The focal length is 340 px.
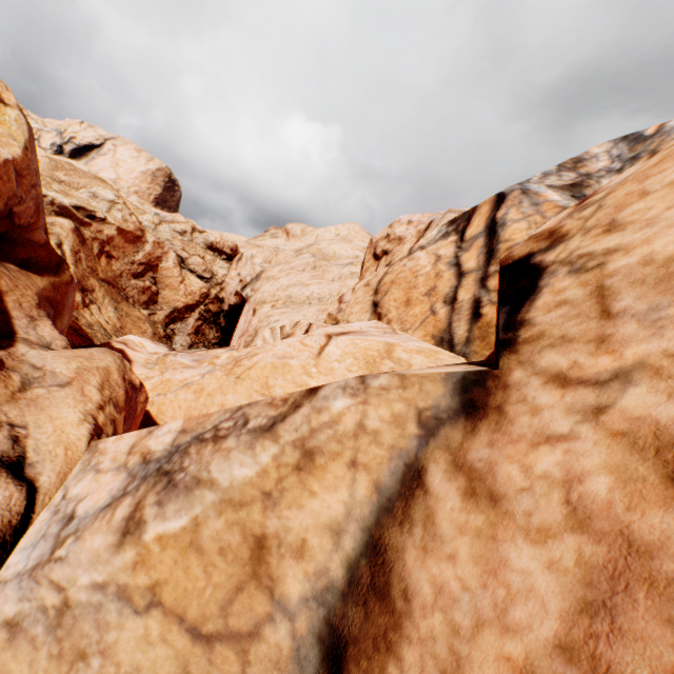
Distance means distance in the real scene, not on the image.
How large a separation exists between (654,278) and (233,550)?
4.78 m

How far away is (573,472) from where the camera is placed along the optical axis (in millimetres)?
2289

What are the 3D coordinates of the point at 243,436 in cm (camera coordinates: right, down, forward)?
(-120, 128, 434)

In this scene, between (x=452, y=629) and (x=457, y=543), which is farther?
(x=457, y=543)

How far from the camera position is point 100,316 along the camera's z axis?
19.6 meters

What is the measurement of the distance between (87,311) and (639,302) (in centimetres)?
2291

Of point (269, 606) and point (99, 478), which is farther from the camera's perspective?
point (99, 478)

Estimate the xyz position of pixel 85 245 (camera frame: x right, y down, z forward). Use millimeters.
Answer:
(-14580, -5288, 19562)

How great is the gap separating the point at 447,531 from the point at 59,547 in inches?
183

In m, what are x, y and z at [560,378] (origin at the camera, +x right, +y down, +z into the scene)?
(1.89, 0.35, 2.85)

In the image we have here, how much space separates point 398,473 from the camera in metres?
3.51

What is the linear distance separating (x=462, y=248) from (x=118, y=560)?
12.5 meters

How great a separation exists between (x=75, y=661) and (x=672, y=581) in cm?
533

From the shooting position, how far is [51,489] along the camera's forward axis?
204 inches

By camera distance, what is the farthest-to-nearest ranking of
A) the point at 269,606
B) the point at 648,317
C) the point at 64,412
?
the point at 64,412 > the point at 269,606 > the point at 648,317

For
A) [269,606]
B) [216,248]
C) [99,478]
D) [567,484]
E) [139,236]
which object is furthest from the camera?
[216,248]

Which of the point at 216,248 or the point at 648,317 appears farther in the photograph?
the point at 216,248

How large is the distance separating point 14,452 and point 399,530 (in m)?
5.69

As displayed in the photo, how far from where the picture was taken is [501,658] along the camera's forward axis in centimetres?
195

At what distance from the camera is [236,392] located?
1030cm

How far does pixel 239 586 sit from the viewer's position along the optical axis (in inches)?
141

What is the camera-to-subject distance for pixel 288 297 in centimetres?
1970

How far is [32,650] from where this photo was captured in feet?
12.1
